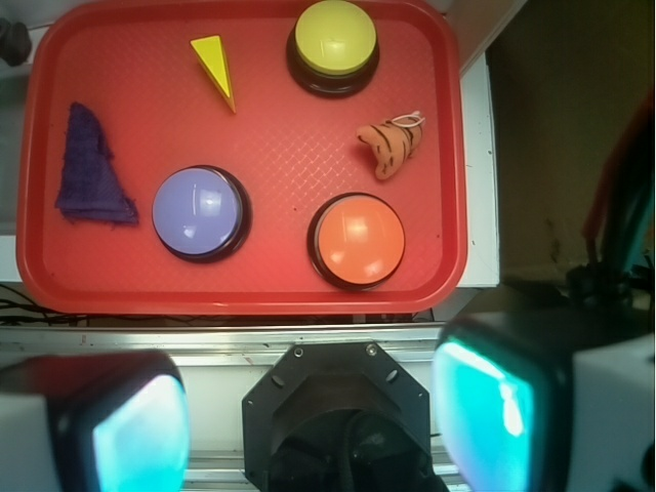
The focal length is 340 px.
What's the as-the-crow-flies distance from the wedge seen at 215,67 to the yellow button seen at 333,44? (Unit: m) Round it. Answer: ~0.10m
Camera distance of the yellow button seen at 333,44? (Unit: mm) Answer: ~275mm
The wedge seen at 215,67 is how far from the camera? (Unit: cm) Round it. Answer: ~27cm
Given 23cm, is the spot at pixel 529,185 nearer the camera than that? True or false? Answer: false
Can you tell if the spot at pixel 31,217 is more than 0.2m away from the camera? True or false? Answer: true
